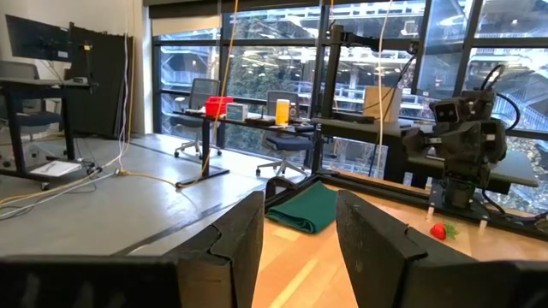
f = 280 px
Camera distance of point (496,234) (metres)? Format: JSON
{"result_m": 0.59}
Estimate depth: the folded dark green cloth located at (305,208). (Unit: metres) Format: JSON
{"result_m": 0.62}
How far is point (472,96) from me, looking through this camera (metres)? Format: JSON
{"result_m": 0.56}
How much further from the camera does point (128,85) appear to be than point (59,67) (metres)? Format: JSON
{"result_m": 0.92}
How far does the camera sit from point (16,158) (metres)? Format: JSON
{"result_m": 2.21}
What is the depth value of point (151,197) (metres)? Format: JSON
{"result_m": 2.29}
